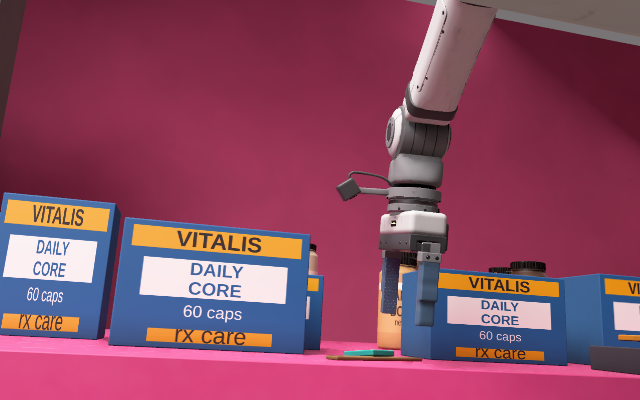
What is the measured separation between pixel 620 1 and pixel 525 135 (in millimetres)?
3155

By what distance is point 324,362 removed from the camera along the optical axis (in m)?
0.63

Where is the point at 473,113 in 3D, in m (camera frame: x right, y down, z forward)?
(0.829, -0.467, 3.058)

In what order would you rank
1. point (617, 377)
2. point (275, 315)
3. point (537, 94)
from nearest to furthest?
point (617, 377) → point (275, 315) → point (537, 94)

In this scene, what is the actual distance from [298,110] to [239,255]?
2091 mm

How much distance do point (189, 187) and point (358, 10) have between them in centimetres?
131.4

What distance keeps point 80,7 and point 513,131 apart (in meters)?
2.29

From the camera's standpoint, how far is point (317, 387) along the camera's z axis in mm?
602

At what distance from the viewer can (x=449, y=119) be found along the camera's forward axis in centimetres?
67.6

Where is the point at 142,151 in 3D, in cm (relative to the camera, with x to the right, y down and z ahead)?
(-81.4, -22.2, 259.6)

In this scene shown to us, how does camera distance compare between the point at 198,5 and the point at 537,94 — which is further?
the point at 537,94

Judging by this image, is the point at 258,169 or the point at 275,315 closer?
the point at 275,315

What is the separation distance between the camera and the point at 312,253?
67.68 inches

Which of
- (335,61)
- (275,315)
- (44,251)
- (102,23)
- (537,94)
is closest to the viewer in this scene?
(275,315)

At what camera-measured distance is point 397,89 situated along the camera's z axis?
9.768 ft

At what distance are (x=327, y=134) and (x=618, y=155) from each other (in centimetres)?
171.5

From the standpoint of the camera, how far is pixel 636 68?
3.39m

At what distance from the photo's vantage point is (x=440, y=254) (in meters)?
0.65

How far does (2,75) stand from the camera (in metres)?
1.83

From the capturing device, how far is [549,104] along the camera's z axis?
3188mm

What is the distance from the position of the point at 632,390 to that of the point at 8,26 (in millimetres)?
1966

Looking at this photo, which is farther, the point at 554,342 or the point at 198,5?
the point at 198,5

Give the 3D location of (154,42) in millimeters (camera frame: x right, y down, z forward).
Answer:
(-794, -756, 2716)
